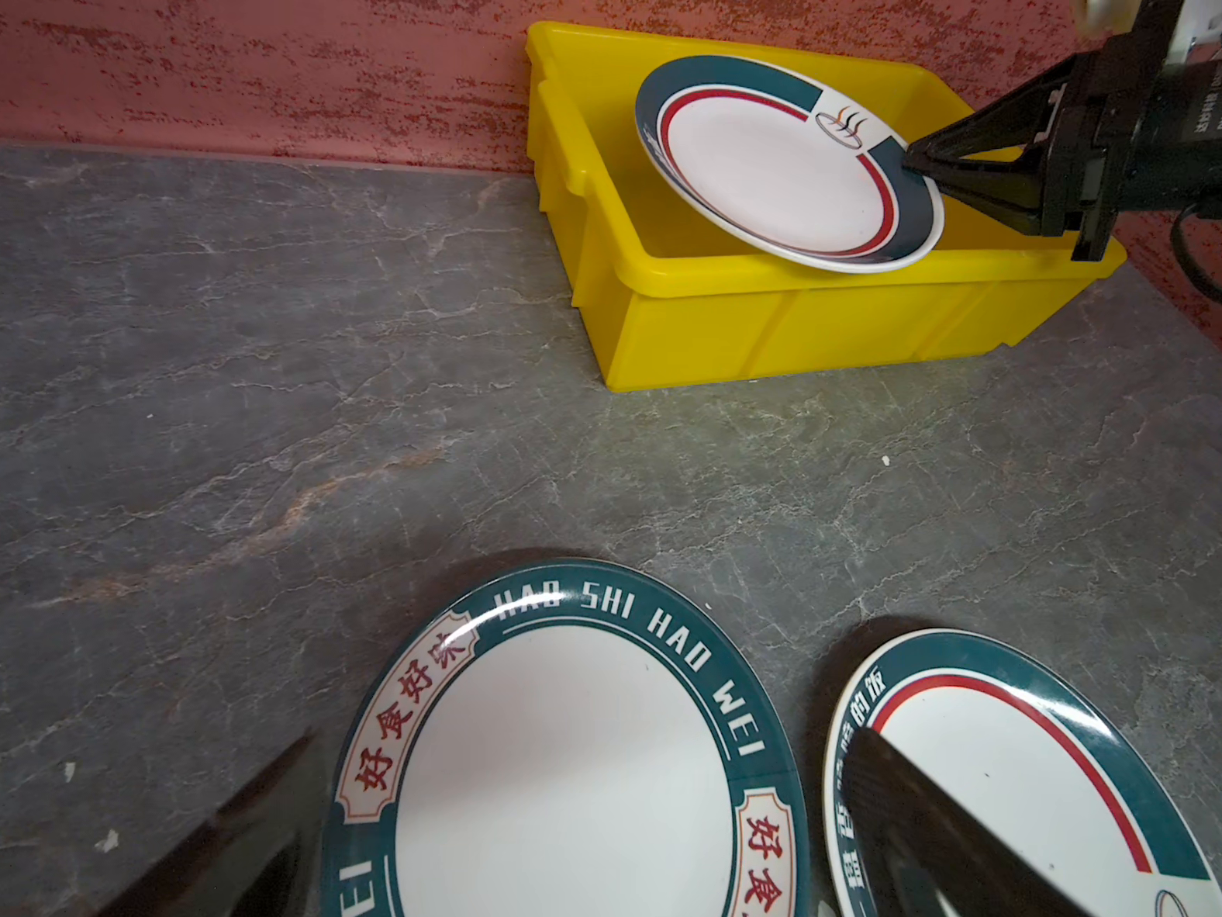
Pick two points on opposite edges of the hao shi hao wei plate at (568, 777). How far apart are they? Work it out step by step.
Real size ≈ 17.8 cm
Edges: (345, 745), (788, 745)
Size in the image = 788 − 345 = 443 px
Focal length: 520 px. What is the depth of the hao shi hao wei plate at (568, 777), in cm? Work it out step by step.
Distance from the camera = focal length × real size ÷ size in the image = 520 × 17.8 ÷ 443 = 20.9 cm
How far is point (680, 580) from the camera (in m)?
0.27
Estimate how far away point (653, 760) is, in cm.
22.2
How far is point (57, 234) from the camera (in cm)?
31.3
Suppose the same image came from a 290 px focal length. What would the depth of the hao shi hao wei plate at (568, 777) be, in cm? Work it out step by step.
Distance from the camera = focal length × real size ÷ size in the image = 290 × 17.8 ÷ 443 = 11.7 cm
